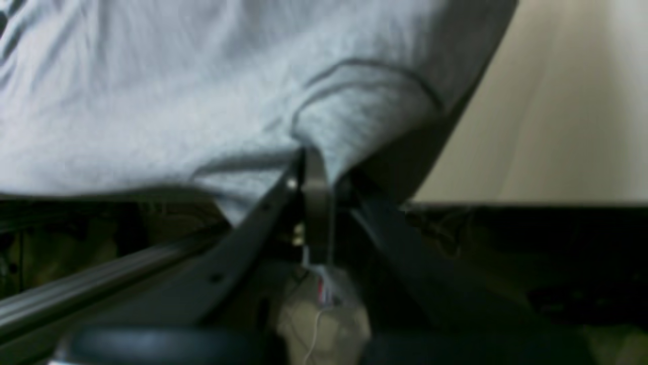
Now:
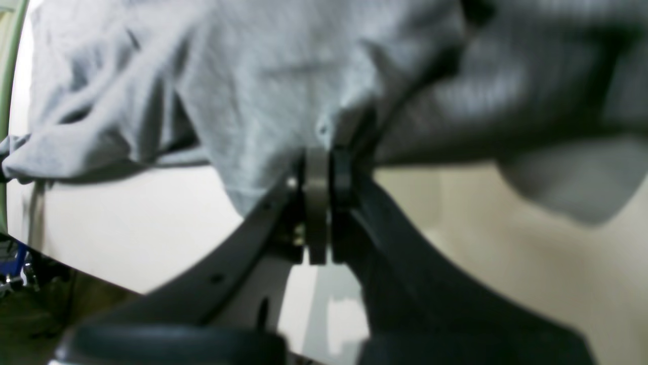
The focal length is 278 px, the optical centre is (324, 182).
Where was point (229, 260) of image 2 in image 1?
on the gripper
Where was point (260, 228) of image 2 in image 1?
on the gripper
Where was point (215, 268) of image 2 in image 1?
on the gripper
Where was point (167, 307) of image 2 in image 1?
on the gripper
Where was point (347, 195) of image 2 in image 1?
on the gripper
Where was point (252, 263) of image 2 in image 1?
on the gripper
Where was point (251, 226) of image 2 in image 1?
on the gripper
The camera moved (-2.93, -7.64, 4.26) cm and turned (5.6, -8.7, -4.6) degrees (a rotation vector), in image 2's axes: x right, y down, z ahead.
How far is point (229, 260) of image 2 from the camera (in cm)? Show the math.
Match in image 1: it moves with the camera, so can't triangulate
Depth by eye ≈ 6.3 cm
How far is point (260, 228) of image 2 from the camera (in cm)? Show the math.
Match in image 1: it moves with the camera, so can't triangulate
Depth by eye ≈ 7.5 cm
